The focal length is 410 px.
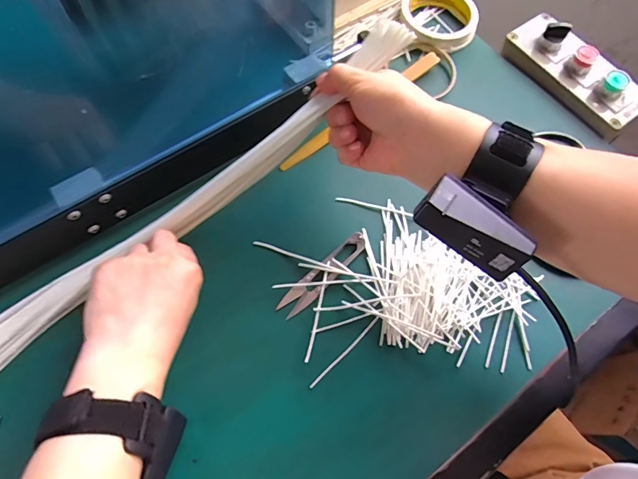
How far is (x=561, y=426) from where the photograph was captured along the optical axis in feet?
1.663

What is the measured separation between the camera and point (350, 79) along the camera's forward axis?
11.28 inches

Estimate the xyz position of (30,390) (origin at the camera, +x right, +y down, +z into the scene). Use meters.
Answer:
(-0.237, 0.125, 0.359)

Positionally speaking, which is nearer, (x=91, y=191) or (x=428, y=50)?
(x=91, y=191)

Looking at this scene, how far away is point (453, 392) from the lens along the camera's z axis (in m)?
0.341

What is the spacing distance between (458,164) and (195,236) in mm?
255

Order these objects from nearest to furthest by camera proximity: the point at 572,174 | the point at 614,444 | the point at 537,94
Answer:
1. the point at 572,174
2. the point at 537,94
3. the point at 614,444

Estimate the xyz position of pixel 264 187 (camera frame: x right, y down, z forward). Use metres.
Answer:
(-0.054, -0.052, 0.421)

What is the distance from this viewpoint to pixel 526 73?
478 millimetres

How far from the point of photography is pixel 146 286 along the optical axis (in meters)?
0.307

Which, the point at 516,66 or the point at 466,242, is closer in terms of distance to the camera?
the point at 466,242

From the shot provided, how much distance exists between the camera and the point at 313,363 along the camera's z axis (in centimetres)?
34.6

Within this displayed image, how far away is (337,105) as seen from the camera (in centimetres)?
31.1

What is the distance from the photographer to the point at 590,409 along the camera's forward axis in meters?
0.936

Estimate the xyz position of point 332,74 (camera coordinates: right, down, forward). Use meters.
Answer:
(0.011, -0.122, 0.304)

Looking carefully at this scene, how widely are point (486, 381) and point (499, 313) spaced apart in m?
0.061

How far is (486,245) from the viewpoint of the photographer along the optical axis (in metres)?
0.225

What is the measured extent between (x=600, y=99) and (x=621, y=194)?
302 mm

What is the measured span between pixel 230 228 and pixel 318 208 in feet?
0.287

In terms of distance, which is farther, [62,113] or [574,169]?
[62,113]

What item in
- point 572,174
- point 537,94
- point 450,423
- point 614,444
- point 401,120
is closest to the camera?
point 572,174

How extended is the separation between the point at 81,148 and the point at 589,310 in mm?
487

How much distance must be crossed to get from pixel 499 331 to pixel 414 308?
0.264 feet
